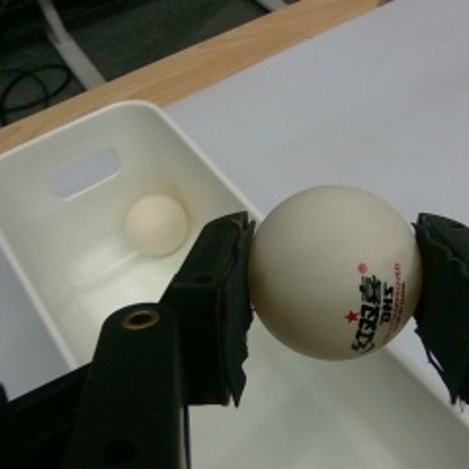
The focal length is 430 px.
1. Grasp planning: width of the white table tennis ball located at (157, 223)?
About 37 mm
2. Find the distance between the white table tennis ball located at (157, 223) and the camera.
About 266 mm
